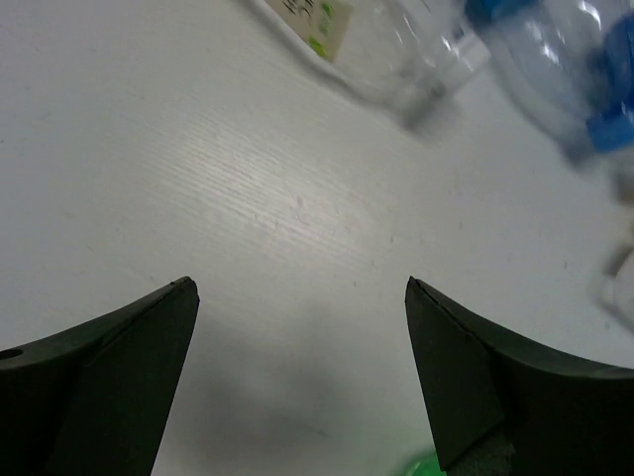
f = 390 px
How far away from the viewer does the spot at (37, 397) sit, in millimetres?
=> 64mm
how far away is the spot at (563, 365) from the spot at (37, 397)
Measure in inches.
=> 3.6in
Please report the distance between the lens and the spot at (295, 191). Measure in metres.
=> 0.245m
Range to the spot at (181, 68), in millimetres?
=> 241mm
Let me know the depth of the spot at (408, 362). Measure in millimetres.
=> 247mm
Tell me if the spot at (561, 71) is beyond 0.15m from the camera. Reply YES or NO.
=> YES
